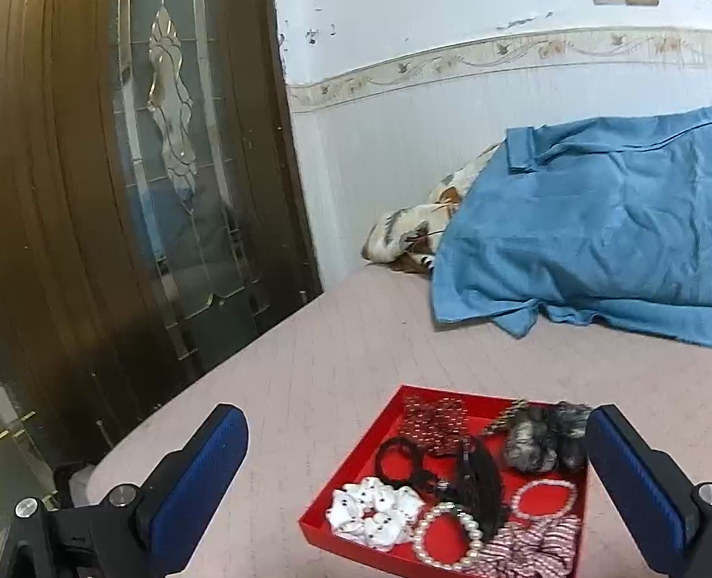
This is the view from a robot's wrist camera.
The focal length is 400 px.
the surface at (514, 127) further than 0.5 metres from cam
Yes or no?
Yes.
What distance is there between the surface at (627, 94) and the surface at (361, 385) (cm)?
86.9 centimetres.
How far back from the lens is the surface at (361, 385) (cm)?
56.9 centimetres.
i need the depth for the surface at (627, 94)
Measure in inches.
27.6 inches.
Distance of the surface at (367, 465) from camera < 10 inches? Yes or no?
No.
